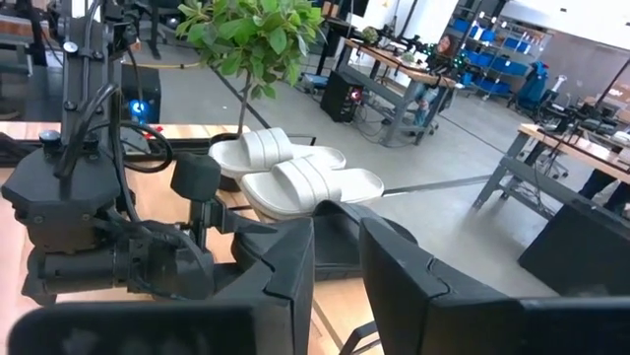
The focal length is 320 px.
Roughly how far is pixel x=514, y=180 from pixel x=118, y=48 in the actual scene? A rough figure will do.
326cm.
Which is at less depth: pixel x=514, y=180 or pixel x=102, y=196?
Pixel x=102, y=196.
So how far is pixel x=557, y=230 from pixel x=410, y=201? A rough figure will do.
101cm.
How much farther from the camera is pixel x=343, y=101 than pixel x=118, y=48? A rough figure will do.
329cm.
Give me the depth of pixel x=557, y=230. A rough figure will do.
216cm.
